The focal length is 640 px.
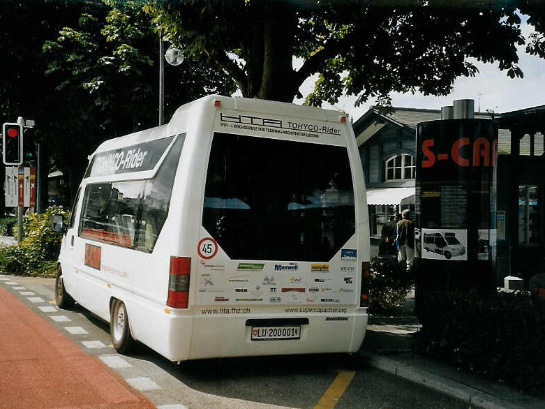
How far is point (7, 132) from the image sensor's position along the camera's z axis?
13184 millimetres

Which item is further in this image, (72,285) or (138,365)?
(72,285)

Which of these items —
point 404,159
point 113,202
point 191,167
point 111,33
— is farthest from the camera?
point 404,159

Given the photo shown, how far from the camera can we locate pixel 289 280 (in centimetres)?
625

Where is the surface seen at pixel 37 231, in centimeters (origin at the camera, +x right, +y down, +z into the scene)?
(-612, 70, 1664)

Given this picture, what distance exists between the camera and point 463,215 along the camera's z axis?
8.18m

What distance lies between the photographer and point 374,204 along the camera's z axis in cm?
2443

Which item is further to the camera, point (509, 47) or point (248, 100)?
point (509, 47)

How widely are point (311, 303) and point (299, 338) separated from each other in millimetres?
360

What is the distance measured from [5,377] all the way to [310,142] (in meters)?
3.68

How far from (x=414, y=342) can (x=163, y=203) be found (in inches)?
129

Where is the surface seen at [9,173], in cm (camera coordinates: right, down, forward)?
(-695, -82, 1689)

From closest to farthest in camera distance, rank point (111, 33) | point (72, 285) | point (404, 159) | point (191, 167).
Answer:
point (191, 167) → point (72, 285) → point (111, 33) → point (404, 159)

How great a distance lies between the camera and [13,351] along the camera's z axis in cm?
707

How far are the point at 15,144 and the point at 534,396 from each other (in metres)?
12.3

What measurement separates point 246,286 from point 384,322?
3685 millimetres

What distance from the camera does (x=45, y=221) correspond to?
55.2 ft

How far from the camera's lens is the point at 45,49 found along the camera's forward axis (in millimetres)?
17501

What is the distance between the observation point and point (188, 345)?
19.0 feet

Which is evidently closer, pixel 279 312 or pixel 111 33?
pixel 279 312

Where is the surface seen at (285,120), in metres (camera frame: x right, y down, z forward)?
(0.13, -0.84, 6.41)

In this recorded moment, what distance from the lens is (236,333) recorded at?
601 cm

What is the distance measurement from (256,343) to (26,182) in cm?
1231
